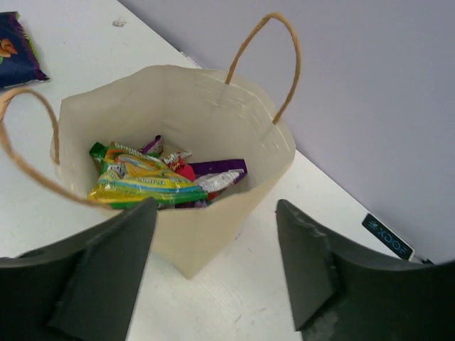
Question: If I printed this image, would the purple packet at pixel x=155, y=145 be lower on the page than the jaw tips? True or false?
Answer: False

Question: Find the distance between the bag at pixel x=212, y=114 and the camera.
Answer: Roughly 373 millimeters

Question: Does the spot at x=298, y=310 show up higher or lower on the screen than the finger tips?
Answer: Lower

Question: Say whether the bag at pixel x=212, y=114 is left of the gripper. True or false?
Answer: True

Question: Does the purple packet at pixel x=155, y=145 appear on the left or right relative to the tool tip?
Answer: Left

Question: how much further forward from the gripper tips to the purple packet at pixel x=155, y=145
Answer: Roughly 239 millimeters

